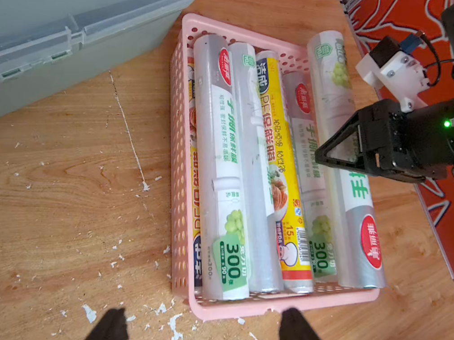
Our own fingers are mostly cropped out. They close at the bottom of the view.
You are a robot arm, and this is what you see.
For the fingertips to be even with the pink basket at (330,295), the arm must advance 175 mm.
Aligning the TCP with the pink basket requires a shift to the right.
